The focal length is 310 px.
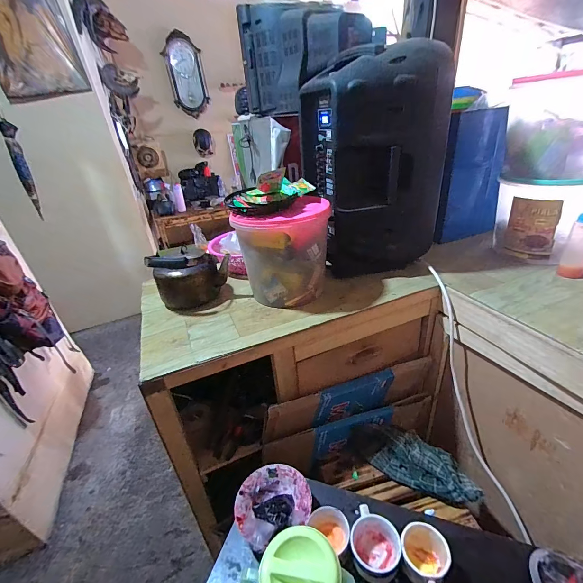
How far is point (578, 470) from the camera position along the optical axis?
2.153 feet

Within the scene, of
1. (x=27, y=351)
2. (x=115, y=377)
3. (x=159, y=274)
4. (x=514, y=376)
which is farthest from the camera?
(x=115, y=377)

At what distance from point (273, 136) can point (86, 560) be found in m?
1.93

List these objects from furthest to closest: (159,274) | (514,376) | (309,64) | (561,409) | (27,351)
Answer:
(27,351)
(309,64)
(159,274)
(514,376)
(561,409)

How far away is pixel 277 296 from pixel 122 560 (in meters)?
1.39

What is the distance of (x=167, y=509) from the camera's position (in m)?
1.42

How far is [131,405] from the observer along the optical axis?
2065 millimetres

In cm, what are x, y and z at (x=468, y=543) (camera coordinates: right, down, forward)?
(37.8, 53.8, 66.4)

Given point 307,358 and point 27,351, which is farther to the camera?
point 27,351

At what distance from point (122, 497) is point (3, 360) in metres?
0.84

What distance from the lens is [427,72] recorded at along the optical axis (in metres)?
0.71

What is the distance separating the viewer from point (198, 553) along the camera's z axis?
1272mm

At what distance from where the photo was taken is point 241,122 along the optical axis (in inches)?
60.62

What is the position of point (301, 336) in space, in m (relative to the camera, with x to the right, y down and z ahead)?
(0.025, 0.108, 0.749)

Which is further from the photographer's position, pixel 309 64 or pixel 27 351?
pixel 27 351

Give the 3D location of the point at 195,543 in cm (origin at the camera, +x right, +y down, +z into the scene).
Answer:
(-40.2, 105.6, 130.1)

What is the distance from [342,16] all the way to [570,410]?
1.34m

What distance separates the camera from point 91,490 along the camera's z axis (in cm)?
157.1

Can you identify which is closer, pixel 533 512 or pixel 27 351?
pixel 533 512

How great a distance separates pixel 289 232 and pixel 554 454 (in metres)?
0.78

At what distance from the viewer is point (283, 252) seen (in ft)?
2.47

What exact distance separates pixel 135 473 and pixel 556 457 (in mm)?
1774

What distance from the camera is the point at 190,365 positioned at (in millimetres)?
667
